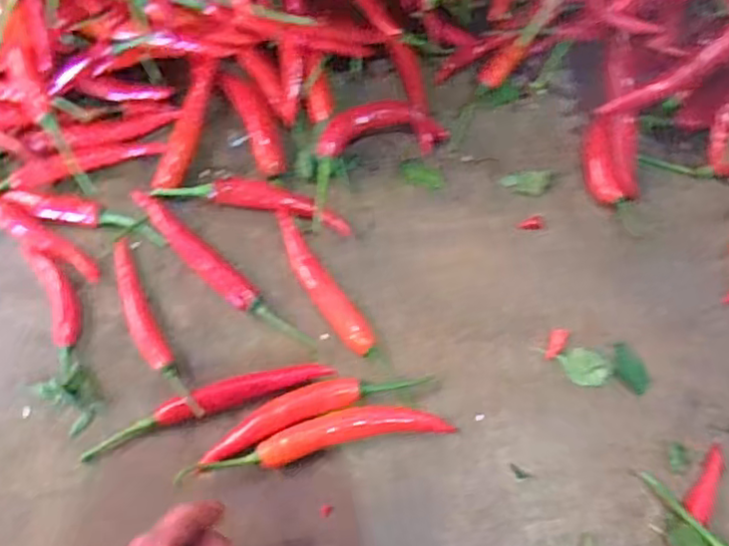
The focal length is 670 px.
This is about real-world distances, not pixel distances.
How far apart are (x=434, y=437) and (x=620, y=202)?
22.1 centimetres

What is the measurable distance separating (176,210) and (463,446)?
27.5cm

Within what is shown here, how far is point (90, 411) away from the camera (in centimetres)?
48.1

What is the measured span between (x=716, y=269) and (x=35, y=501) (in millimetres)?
522

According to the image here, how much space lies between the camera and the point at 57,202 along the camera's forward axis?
1.695 feet

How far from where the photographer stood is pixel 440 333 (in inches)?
19.08

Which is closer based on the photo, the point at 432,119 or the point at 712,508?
the point at 712,508

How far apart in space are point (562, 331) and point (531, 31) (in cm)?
20.5

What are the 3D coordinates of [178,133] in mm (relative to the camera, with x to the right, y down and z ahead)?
(-144, -109, 518)

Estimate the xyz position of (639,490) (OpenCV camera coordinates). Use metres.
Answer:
(0.189, 0.150, 0.460)

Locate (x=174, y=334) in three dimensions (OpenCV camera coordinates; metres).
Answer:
(-0.140, 0.045, 0.493)

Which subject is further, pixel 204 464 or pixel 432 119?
pixel 432 119

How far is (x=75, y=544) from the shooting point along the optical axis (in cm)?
46.1

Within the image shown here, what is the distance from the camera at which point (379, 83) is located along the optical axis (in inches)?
21.31

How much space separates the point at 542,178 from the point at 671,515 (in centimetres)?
25.2

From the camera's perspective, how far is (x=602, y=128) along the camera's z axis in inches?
19.67

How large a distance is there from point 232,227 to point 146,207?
0.066 m

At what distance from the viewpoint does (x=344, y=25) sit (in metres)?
0.509

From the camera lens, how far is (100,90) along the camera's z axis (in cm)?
54.1

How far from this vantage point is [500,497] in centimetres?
45.7
